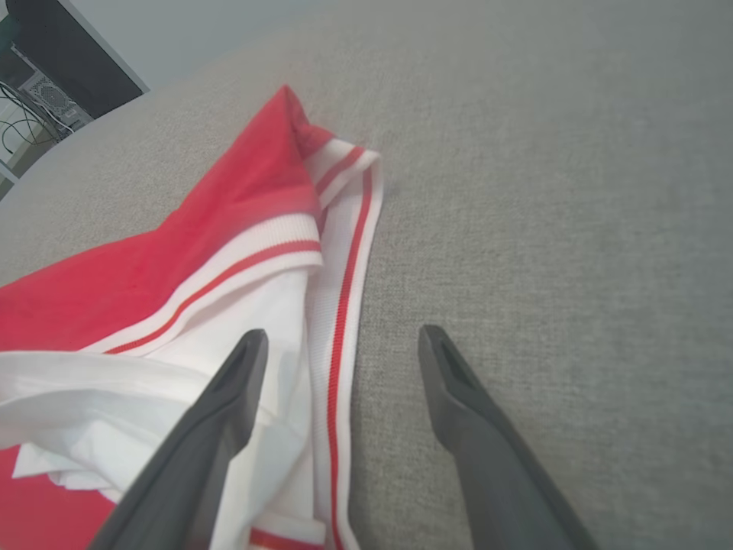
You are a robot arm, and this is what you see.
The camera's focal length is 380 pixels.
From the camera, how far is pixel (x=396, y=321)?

5.0 inches.

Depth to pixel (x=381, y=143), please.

7.0 inches.

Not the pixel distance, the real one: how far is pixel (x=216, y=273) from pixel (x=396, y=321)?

2.9 inches.

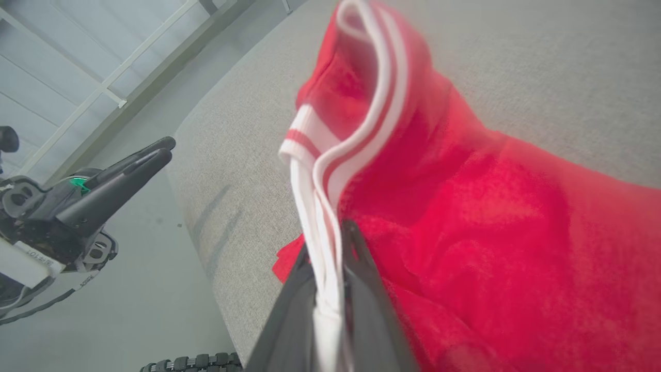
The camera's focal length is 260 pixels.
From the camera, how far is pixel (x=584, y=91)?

6.8 inches.

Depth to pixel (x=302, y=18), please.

15.4 inches.

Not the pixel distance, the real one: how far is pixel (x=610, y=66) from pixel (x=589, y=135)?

2.8 inches.

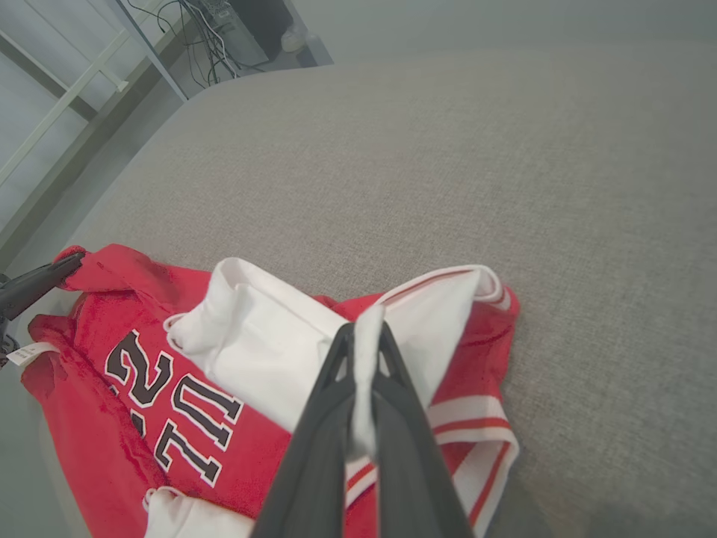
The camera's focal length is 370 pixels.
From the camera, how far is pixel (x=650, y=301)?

6.1 inches.

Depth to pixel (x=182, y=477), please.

8.3 inches.

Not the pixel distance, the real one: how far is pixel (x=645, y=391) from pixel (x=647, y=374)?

0.3 inches.

